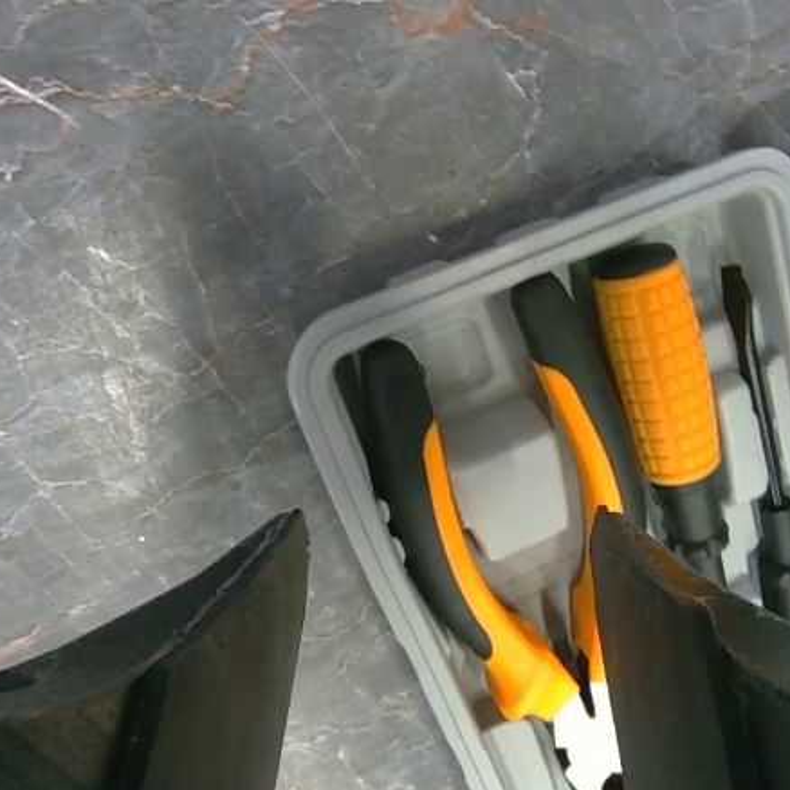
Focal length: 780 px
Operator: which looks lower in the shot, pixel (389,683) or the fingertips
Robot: pixel (389,683)
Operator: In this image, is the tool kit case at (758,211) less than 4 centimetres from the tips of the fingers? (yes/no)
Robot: no
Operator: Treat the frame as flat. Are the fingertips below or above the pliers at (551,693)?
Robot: above
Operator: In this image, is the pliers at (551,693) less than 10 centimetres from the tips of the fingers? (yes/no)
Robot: yes
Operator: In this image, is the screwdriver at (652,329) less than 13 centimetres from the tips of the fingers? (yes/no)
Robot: yes
